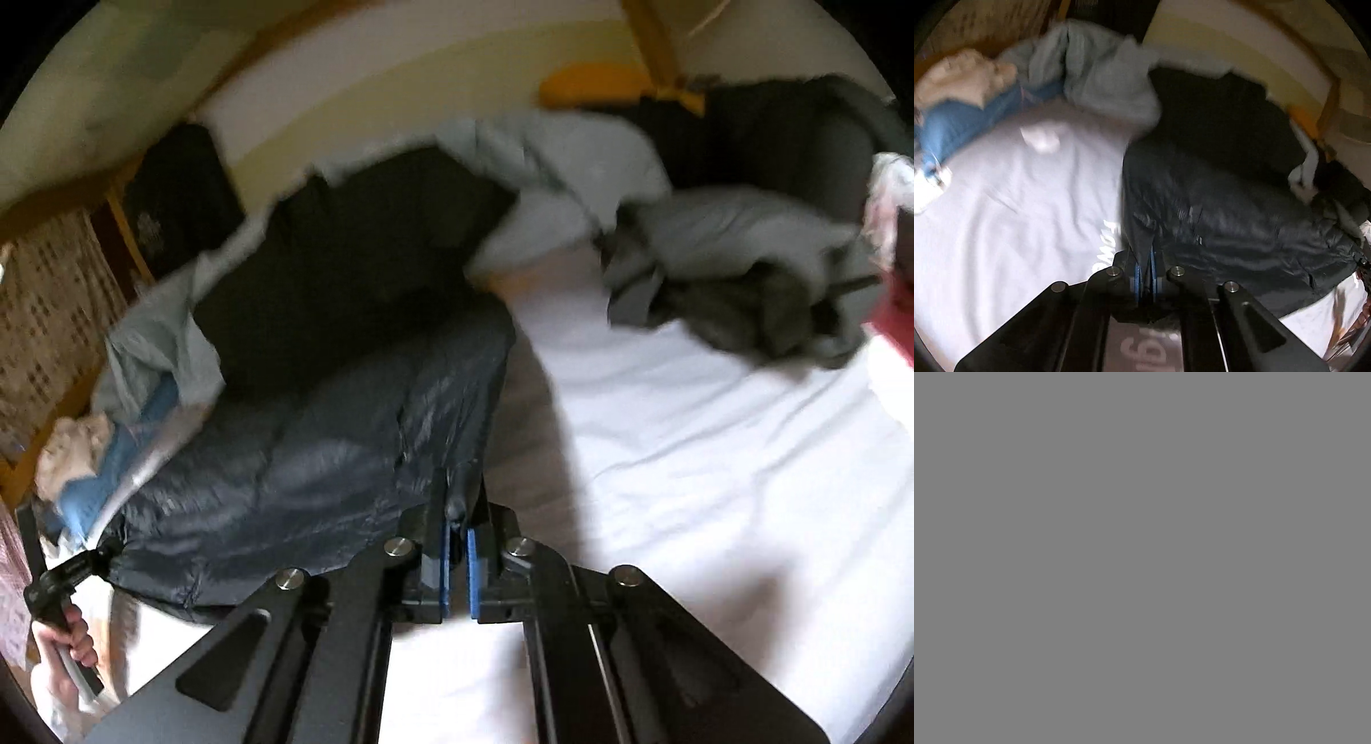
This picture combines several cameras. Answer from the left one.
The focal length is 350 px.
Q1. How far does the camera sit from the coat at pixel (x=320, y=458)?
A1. 11.3 inches.

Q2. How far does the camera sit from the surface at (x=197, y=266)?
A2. 29.5 inches.

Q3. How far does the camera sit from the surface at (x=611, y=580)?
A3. 2.6 inches.

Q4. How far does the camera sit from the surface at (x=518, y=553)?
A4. 3.0 inches.

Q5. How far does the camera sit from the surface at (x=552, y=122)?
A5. 21.7 inches.

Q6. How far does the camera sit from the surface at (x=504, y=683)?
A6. 4.7 inches.

